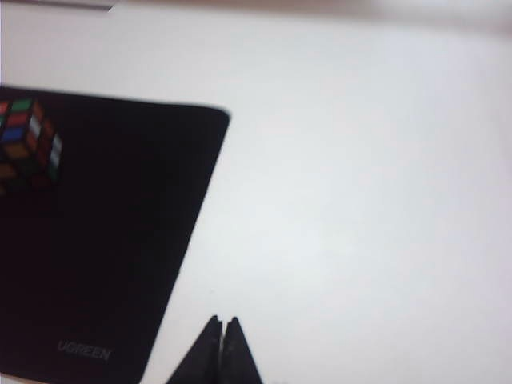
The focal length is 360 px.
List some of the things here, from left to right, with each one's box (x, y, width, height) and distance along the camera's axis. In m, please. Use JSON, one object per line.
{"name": "Rubik's cube", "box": [0, 98, 62, 98], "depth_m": 0.295}
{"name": "black mouse pad", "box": [0, 87, 229, 297], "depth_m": 0.318}

